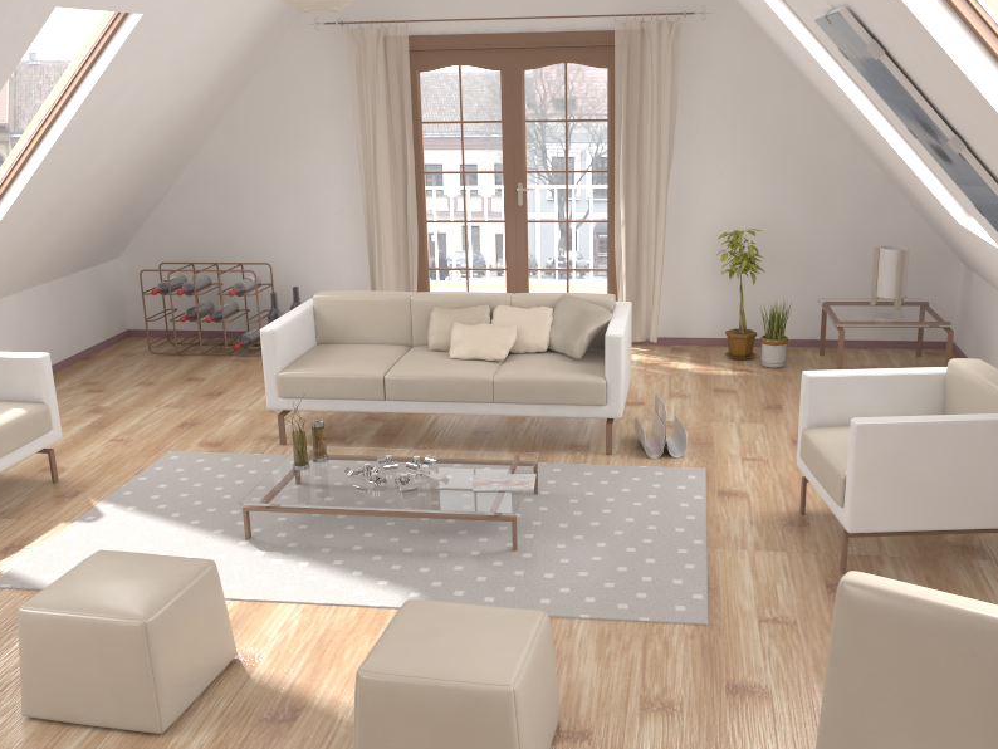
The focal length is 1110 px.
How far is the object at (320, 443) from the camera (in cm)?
512.5
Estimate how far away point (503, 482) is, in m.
4.825
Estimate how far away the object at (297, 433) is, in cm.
500.2
